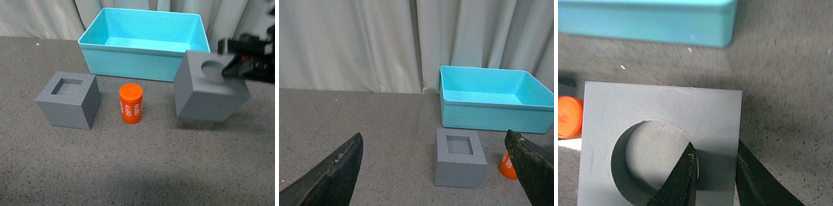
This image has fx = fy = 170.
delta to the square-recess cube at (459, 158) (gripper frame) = 7.0 cm right, 17.7 cm down, 14.8 cm forward.
